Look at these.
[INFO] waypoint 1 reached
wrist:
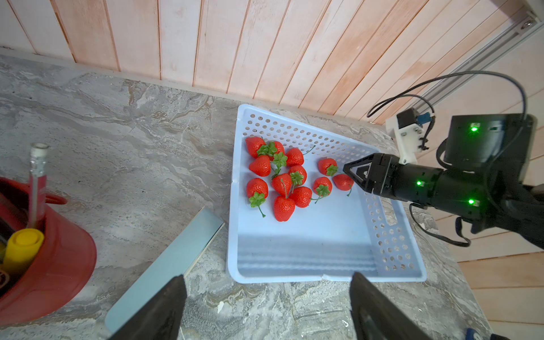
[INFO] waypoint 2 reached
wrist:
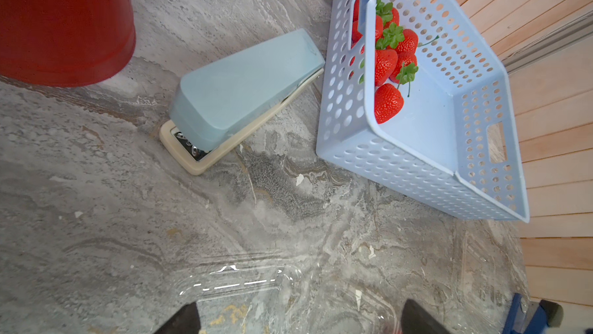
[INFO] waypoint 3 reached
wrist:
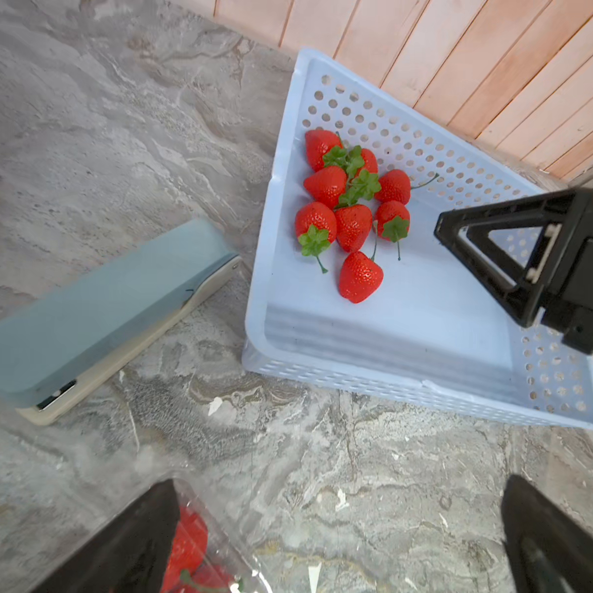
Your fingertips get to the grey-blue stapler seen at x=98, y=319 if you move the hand twelve centimetres to the left, one centimetre up and eight centimetres forward.
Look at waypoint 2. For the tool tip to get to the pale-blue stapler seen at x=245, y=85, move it three centimetres to the left, eight centimetres up and eight centimetres forward.
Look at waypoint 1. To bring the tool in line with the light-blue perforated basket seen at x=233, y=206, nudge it left.
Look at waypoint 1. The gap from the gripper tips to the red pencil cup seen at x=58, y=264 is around eighteen centimetres.
